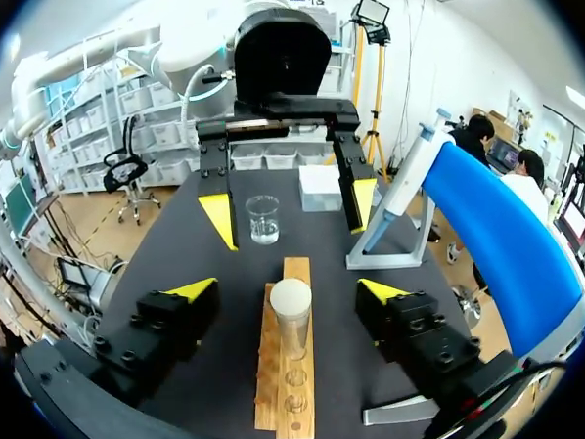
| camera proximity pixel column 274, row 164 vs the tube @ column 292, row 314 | tube @ column 292, row 314 |
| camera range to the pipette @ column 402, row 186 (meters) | 0.221 |
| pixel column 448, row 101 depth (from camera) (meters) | 1.806 |
